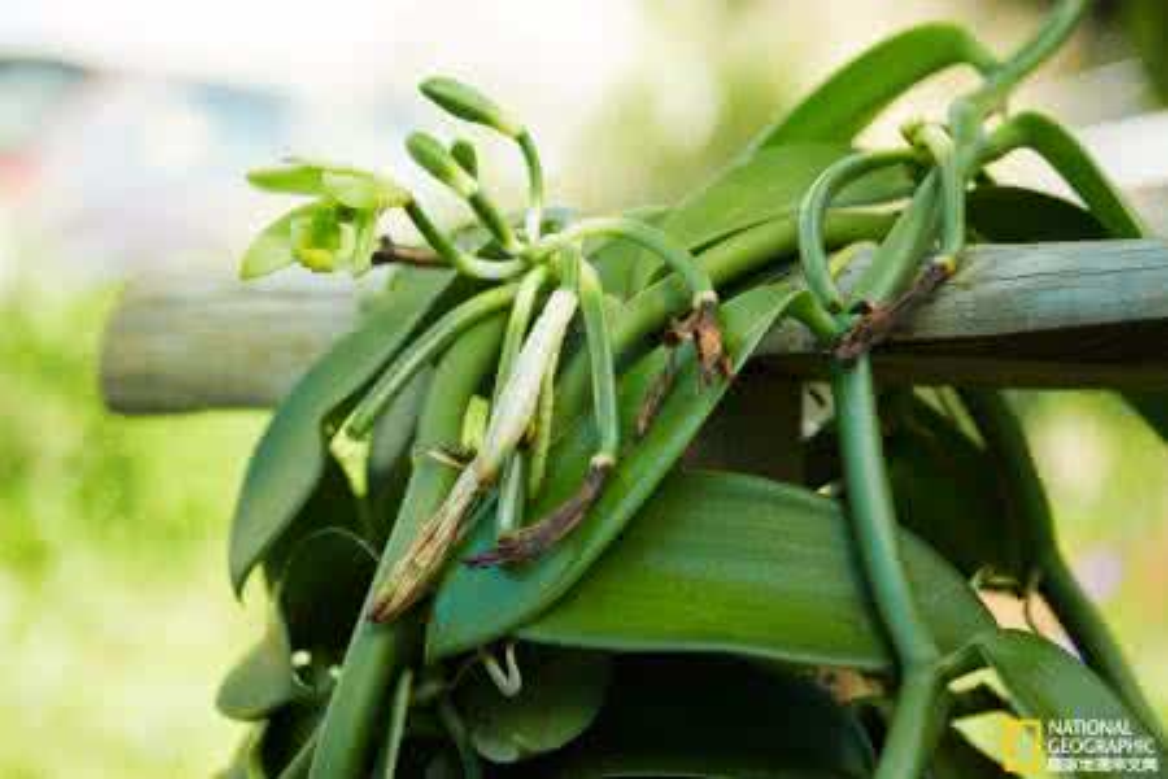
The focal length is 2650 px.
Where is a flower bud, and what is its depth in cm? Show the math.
Position in the image: (468, 105)
Edge pixels: (424, 81), (523, 131)
Size in the image = √((523 − 424)² + (131 − 81)²) = 111 px
Real size ≈ 3.1 cm
Distance = focal length × real size ÷ size in the image = 2650 × 3.1 ÷ 111 = 74.0 cm
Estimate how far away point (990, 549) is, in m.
0.969
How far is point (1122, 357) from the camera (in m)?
0.769
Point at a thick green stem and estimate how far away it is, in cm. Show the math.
Position in the image: (720, 273)
Edge pixels: (556, 398), (886, 214)
Size in the image = √((886 − 556)² + (398 − 214)²) = 378 px
Real size ≈ 11.5 cm
Distance = focal length × real size ÷ size in the image = 2650 × 11.5 ÷ 378 = 80.6 cm
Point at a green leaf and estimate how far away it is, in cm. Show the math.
Position in the image: (748, 580)
Edge pixels: (525, 627), (972, 590)
Size in the image = √((972 − 525)² + (627 − 590)²) = 449 px
Real size ≈ 12.1 cm
Distance = focal length × real size ÷ size in the image = 2650 × 12.1 ÷ 449 = 71.4 cm
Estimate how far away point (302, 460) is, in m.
0.863
